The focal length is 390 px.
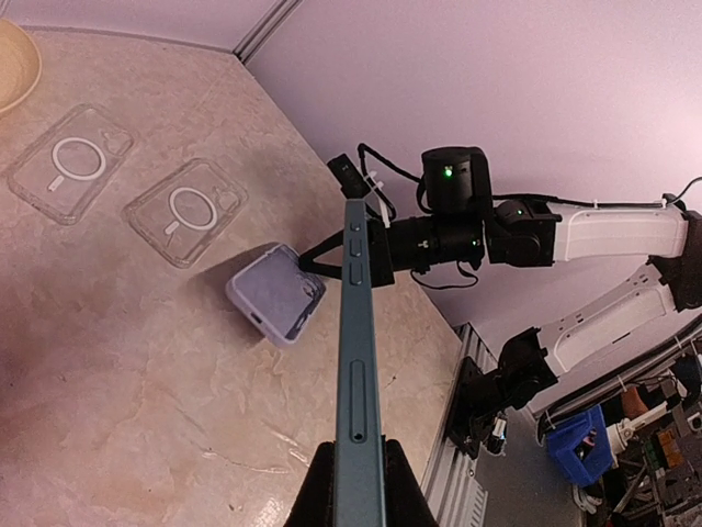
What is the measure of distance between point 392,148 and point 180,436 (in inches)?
23.77

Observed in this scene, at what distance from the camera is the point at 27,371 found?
17.4 cm

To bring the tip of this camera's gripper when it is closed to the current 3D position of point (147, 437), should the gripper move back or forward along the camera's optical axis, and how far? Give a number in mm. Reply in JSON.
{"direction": "forward", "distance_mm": 120}

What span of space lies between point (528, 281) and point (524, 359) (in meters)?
0.241

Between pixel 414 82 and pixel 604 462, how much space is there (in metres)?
0.902

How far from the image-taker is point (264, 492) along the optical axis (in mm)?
253

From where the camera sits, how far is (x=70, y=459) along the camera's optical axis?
167mm

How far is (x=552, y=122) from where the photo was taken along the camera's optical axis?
0.572 metres

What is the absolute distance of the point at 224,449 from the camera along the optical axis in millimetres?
252

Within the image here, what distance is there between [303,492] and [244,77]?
0.714 meters

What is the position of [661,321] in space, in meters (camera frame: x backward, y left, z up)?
(-0.589, -0.611, -0.112)

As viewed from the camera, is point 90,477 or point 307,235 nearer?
point 90,477

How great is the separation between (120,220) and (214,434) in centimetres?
19.4

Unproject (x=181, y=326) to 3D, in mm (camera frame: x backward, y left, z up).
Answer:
(-287, 136, -50)

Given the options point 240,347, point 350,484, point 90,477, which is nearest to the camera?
point 350,484

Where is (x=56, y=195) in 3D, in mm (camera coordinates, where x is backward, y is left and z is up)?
(-250, 242, 56)

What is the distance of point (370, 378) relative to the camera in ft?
0.294

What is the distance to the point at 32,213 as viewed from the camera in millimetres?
225

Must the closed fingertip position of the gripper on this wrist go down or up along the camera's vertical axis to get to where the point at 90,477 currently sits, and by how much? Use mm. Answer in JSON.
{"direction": "down", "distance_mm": 76}

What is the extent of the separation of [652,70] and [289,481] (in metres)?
0.783

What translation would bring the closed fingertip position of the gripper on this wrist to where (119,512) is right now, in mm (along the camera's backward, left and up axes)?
(-76, 142, -98)

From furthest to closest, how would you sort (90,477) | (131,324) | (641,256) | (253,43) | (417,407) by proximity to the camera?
(253,43) → (641,256) → (417,407) → (131,324) → (90,477)

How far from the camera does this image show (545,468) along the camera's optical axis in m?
0.645

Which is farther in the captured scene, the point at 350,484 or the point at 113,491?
the point at 113,491

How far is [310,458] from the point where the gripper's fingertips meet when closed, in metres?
0.242

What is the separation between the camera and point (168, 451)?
22.0 centimetres

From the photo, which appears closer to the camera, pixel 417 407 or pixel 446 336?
pixel 417 407
